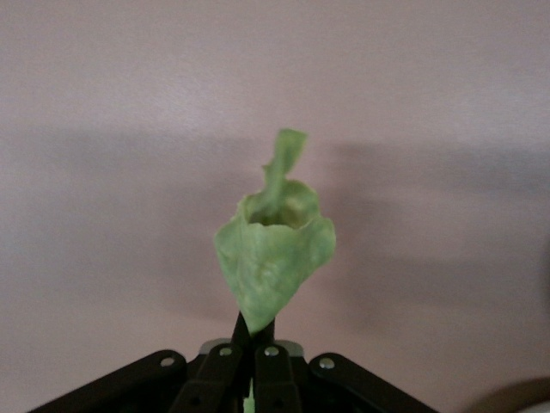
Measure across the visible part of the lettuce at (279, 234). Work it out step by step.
True span: about 4.1 cm
Edge pixels: (237, 209), (325, 263)
Span in the image = sqrt((325 - 237)^2 + (263 - 209)^2) = 103 px
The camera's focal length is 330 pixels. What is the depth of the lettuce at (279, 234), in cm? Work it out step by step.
Depth = focal length * true span / span in the image = 330 * 4.1 / 103 = 13.1 cm
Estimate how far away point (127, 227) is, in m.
0.277
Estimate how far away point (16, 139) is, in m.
0.276
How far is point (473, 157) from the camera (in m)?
0.228
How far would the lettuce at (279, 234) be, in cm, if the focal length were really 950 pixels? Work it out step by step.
Depth = focal length * true span / span in the image = 950 * 4.1 / 103 = 37.8 cm
